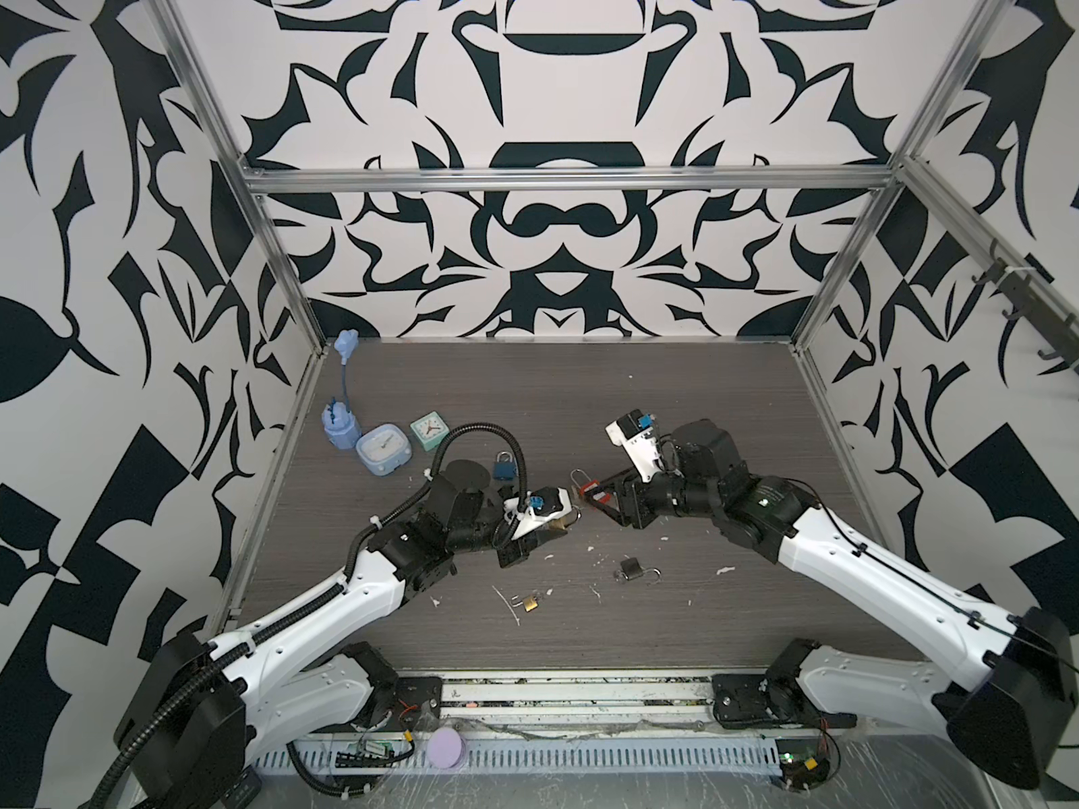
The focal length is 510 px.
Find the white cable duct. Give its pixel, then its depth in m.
(275, 758), 0.712 m
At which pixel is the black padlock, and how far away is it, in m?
(631, 568), 0.885 m
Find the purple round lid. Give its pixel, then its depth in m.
(444, 743), 0.645 m
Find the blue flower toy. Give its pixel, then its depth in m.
(342, 430), 0.999 m
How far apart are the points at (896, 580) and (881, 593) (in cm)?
1.8
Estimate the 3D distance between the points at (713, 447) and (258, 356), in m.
0.902
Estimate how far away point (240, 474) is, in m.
0.980
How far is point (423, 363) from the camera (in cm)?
123.6
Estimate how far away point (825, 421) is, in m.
1.148
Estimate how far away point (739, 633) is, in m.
0.830
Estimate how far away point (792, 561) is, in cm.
53.1
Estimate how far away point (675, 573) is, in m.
0.883
